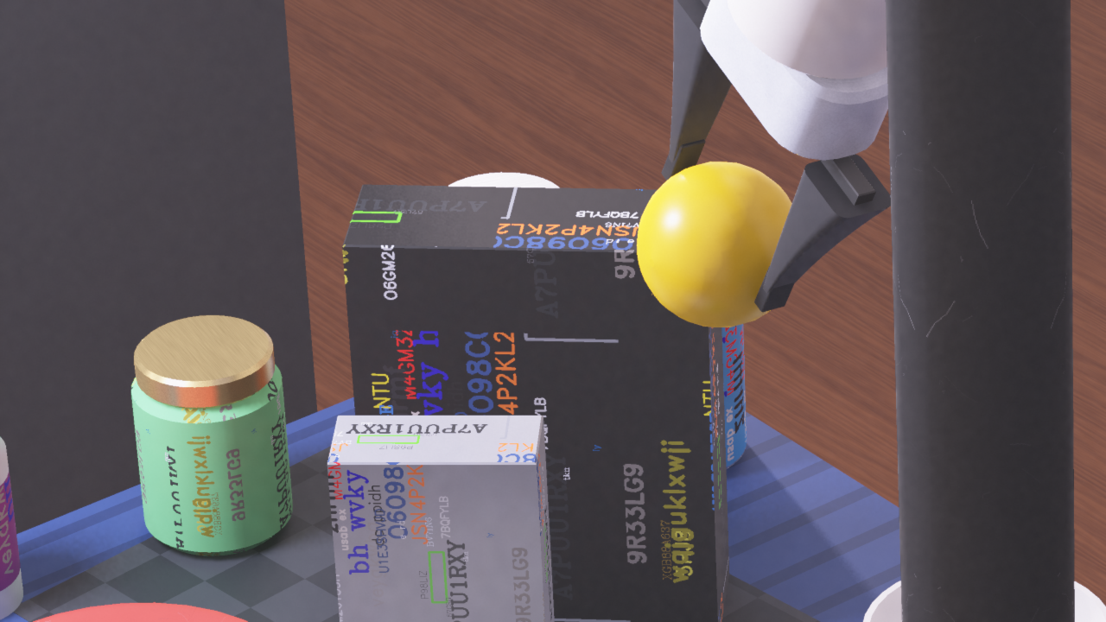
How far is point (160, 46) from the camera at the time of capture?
257.3cm

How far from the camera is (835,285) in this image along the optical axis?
4.337 metres

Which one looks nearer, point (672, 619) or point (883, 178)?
point (672, 619)

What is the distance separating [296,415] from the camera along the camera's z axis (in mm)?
2736

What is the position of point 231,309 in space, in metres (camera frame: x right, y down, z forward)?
(-0.182, -0.001, 2.675)

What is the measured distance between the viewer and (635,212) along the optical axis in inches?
82.50

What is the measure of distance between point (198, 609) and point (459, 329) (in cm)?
19.4

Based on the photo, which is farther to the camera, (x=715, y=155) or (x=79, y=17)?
(x=715, y=155)

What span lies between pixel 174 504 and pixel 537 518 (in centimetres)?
31.9

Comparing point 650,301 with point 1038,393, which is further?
point 650,301

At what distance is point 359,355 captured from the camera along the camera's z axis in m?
2.109

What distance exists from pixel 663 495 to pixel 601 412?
0.050 meters

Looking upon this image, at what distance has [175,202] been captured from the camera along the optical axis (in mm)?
2621

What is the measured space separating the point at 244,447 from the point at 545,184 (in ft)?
0.716

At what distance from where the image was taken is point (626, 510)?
6.999ft

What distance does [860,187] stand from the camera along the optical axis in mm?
1804

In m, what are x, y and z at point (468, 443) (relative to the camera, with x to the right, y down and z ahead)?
(-0.035, 0.055, 1.964)
